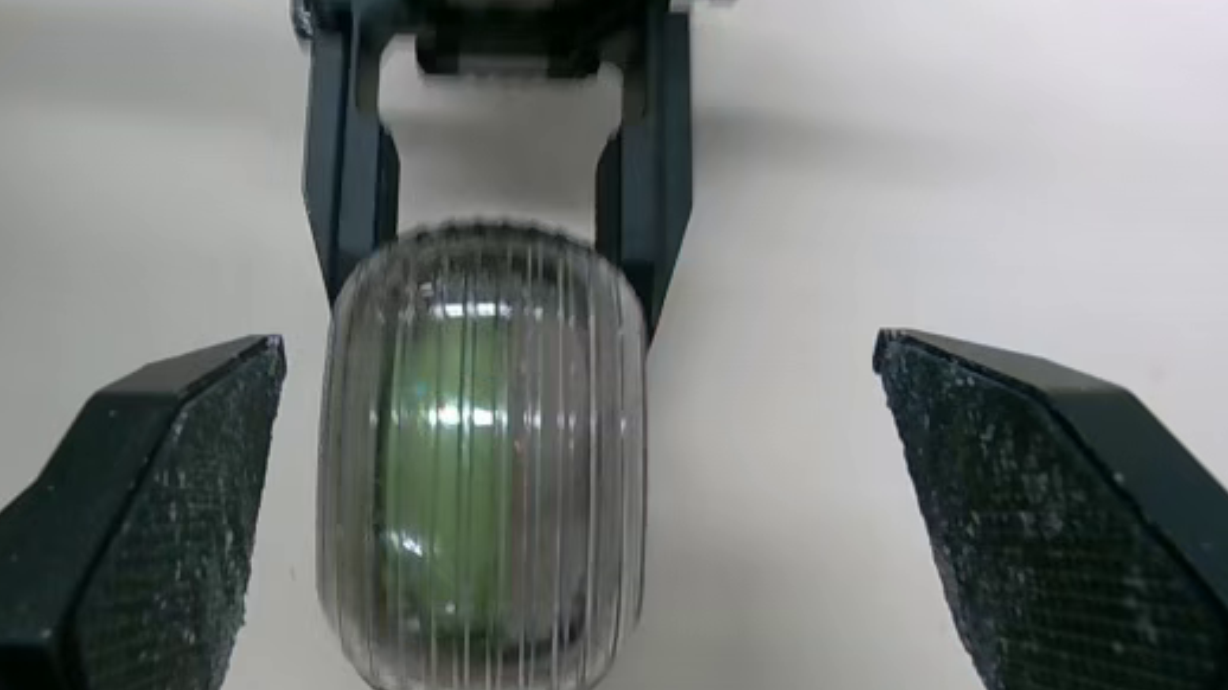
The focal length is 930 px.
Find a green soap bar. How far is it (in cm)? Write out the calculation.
Location: (449, 468)
Edges: (444, 634), (450, 318)
Span in the image = sqrt((450 - 444)^2 + (634 - 318)^2) = 316 px
Real span: about 4.3 cm
Distance from the camera = focal length * real span / span in the image = 930 * 4.3 / 316 = 12.7 cm
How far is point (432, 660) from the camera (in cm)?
12.3
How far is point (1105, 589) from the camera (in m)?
0.066
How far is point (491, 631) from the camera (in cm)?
12.2
